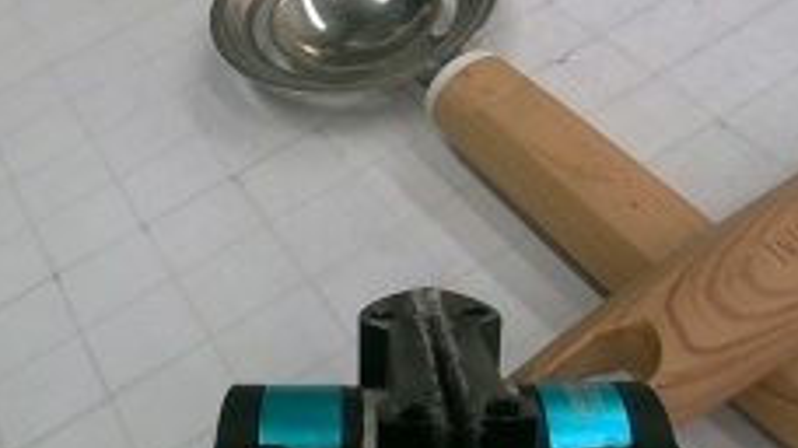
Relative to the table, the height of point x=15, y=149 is 0 millimeters.
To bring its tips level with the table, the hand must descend 30 millimeters.
